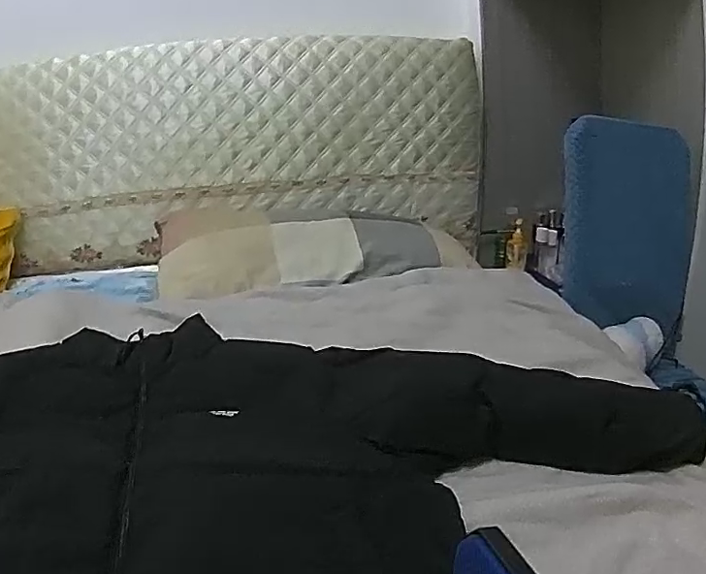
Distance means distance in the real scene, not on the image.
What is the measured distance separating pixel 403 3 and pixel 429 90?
0.26 metres

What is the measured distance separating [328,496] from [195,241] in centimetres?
81.3

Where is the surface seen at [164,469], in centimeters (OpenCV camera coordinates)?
(-17.5, 17.3, 52.2)

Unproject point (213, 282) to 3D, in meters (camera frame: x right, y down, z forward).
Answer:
(-0.262, -0.009, 1.106)

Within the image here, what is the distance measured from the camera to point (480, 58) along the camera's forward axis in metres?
1.45

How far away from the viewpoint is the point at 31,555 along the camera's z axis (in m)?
0.38

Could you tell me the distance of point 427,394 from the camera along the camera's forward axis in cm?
65.9

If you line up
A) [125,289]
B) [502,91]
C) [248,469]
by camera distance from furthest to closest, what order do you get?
1. [502,91]
2. [125,289]
3. [248,469]

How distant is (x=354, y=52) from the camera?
1349 millimetres

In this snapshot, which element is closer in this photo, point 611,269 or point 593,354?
point 593,354

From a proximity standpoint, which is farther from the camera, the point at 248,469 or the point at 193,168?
the point at 193,168

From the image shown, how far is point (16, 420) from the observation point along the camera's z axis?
591mm

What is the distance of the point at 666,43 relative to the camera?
1216 millimetres

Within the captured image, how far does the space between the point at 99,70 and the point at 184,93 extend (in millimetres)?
212

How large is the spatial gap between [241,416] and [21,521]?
0.948ft

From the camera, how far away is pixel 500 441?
634 mm

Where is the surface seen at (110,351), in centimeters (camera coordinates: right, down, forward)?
(-32.7, 8.5, 75.6)

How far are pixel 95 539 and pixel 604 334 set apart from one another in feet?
2.92

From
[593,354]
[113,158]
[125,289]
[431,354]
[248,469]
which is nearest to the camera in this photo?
[248,469]

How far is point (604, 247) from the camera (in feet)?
3.77

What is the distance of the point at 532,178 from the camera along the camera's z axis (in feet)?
5.14

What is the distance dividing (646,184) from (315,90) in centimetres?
77.0

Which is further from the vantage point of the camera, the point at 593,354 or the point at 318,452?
the point at 593,354
